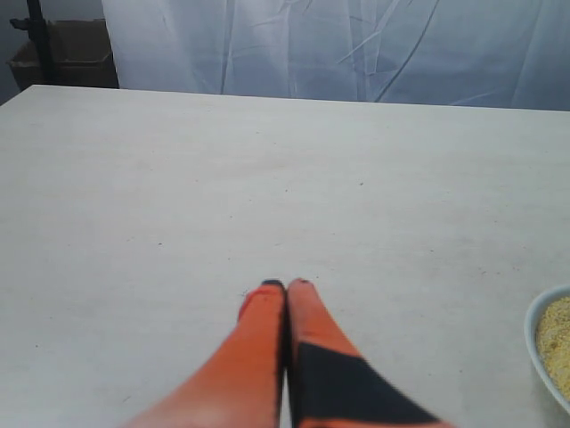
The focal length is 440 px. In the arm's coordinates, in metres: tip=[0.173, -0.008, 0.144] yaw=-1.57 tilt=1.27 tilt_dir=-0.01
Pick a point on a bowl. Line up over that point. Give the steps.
Bowl: at (537, 334)
Where the gripper would land: below the image
Offset right in the image ~ 0.171 m
Offset up in the image ~ 0.101 m
Image right, in the arm's axes = (cos(yaw), sin(yaw)) = (cos(-1.57), sin(-1.57)) = (0.001, -1.000)
Image up, in the arm's axes = (-sin(yaw), cos(yaw)) = (1.000, 0.001)
Move = offset right * image right + offset up * image up = 0.171 * (0.001, -1.000) + 0.101 * (1.000, 0.001) = (0.101, -0.171) m
Target = tip + move = (0.173, -0.008) + (0.101, -0.171) = (0.274, -0.179) m
Distance to move = sqrt(0.101**2 + (-0.171)**2) = 0.199 m
Lined up already (within 0.02 m)? 0.199 >= 0.02, so no
